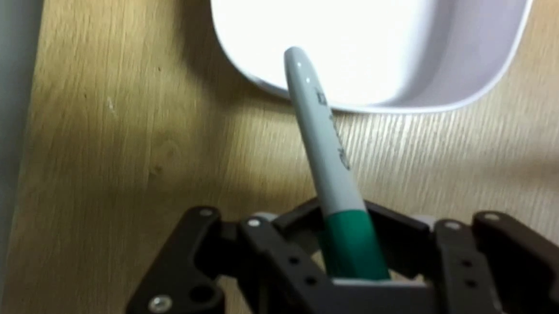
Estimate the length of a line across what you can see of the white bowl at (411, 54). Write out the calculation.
Physical size ≈ 15.7 cm
Edges: (226, 55), (513, 55)
Size in pixels = 513 − 226 = 287 px
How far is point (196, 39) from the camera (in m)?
0.246
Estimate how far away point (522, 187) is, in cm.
26.8
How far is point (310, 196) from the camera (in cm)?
25.8
